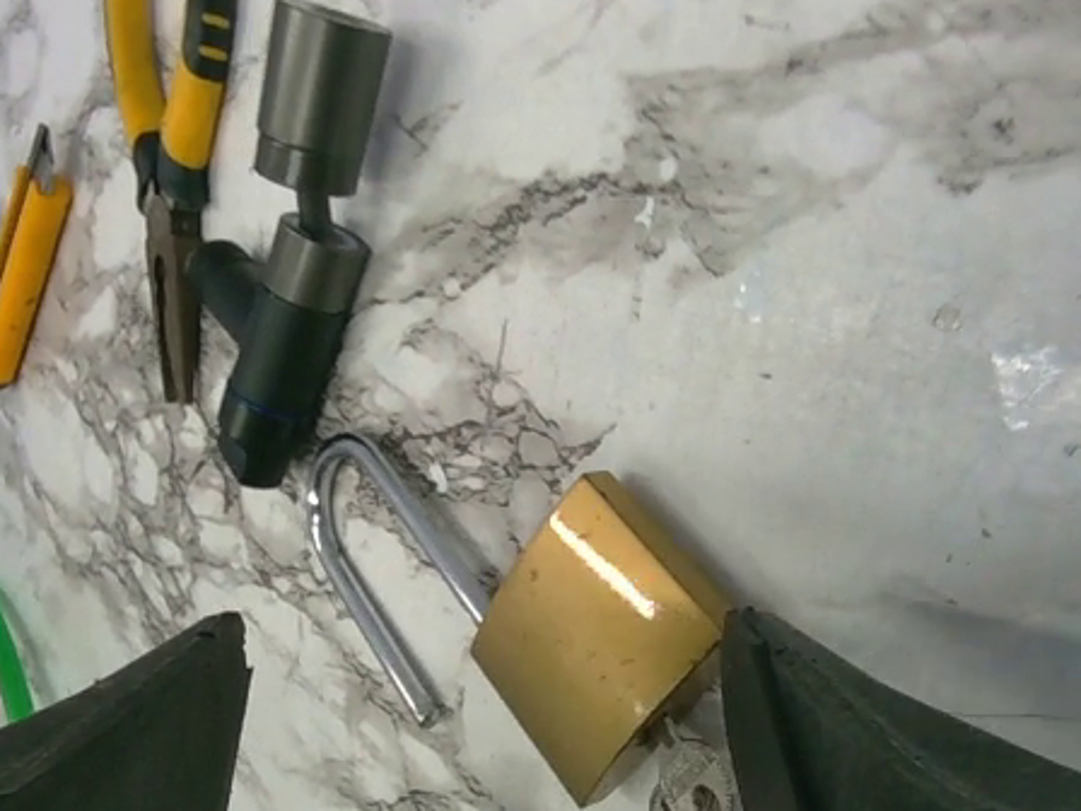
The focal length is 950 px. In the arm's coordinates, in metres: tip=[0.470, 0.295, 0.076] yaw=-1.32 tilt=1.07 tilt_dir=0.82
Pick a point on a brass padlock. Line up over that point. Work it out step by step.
Brass padlock: at (597, 638)
Going straight down, the gripper lands at: (654, 605)
Offset right in the picture ~ -0.013 m
Offset up in the picture ~ -0.007 m
Picture right, in the arm's axes = (cos(yaw), sin(yaw)) = (cos(-1.32), sin(-1.32)) = (0.248, -0.969)
Picture up, in the arm's axes = (-sin(yaw), cos(yaw)) = (0.969, 0.248)
Move = offset right * picture right + offset up * picture up = -0.013 * (0.248, -0.969) + (-0.007) * (0.969, 0.248) = (-0.010, 0.011) m
Target = tip + move = (0.470, 0.295) + (-0.010, 0.011) = (0.460, 0.306) m
Distance to move = sqrt((-0.010)**2 + 0.011**2) = 0.015 m
Lined up already (within 0.02 m)? 0.015 < 0.02, so yes
